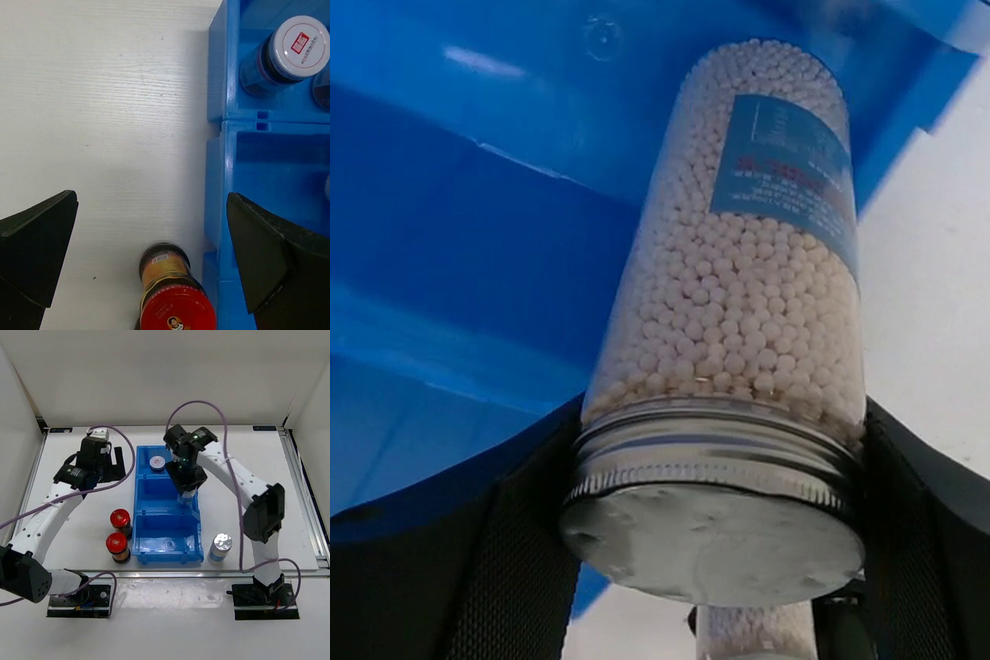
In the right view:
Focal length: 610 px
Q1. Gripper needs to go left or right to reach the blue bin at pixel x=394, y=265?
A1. left

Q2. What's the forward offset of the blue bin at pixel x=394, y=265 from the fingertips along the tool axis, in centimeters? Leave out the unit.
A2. 5.3

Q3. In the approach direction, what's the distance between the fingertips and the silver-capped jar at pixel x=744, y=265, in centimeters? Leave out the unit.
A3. 0.9

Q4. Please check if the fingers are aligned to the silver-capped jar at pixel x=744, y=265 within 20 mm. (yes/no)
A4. no

